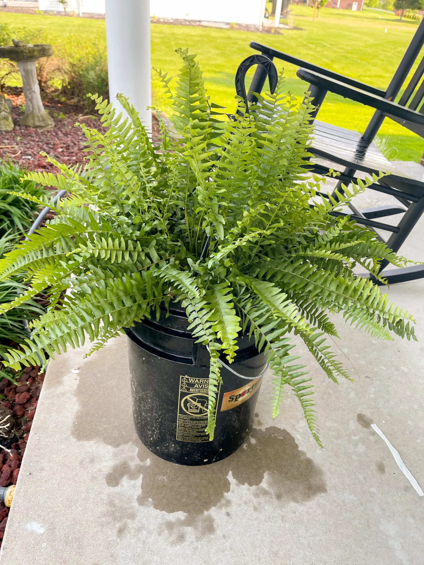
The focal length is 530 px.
Out of the bucket handle and the rocking chair armrest at 314,68, the one further from the camera is the rocking chair armrest.
From the image, the width of the black plastic bucket at 186,392 is estimated at 0.31 m.
A grasp on the warning label on bucket at 192,409 requires a jaw opening of about 0.08 m.
